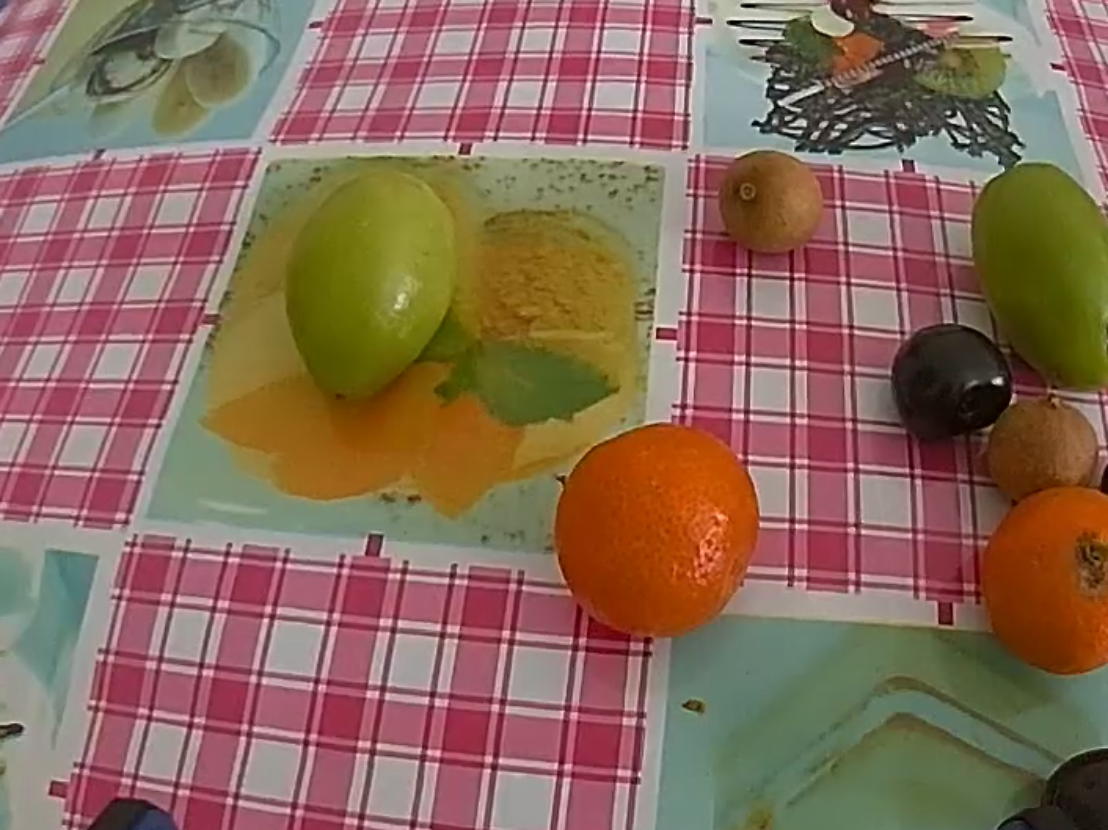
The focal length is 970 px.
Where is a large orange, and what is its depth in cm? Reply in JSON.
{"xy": [656, 529], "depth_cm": 16.6}
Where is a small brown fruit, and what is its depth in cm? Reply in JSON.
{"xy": [1041, 446], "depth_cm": 18.1}
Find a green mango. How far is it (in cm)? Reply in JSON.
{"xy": [371, 281], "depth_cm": 19.6}
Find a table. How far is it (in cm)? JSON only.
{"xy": [386, 769], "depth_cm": 18.2}
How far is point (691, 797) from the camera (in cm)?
17.7
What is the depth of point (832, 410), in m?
0.210
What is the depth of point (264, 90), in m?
0.268
